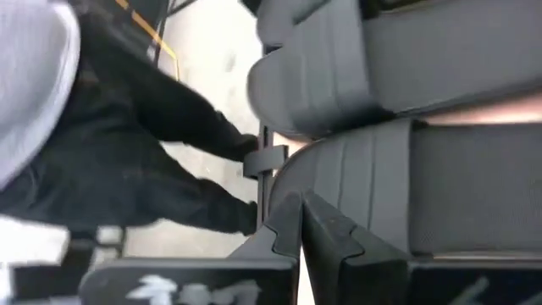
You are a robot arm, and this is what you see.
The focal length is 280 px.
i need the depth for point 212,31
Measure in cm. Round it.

203 cm.

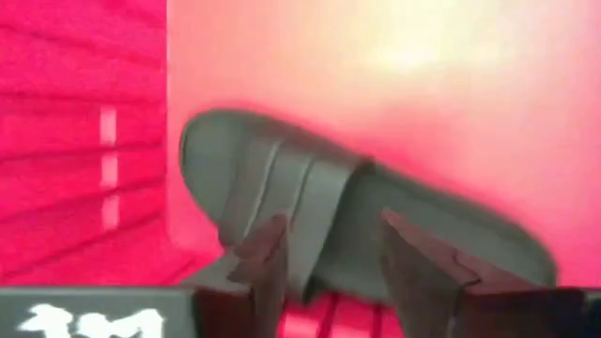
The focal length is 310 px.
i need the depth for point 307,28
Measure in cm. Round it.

22 cm.

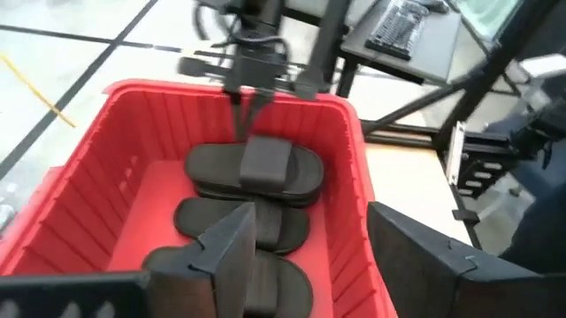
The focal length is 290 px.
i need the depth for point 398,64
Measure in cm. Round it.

93 cm.

